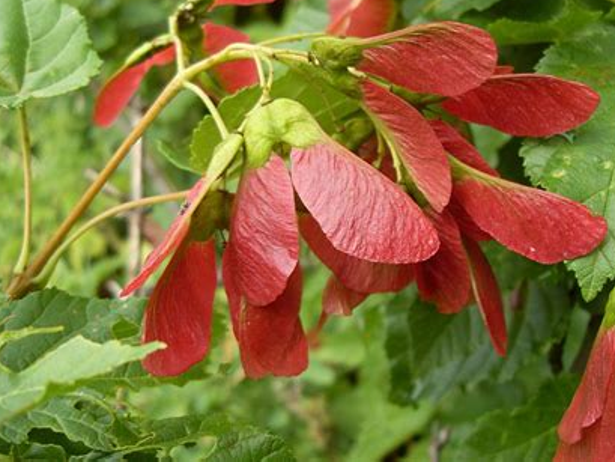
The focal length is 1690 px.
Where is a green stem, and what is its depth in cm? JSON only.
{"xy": [116, 160], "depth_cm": 24.0}
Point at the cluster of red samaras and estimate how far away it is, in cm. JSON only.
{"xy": [373, 208], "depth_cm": 20.8}
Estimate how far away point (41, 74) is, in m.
0.25
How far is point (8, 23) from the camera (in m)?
0.25
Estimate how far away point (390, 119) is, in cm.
22.1
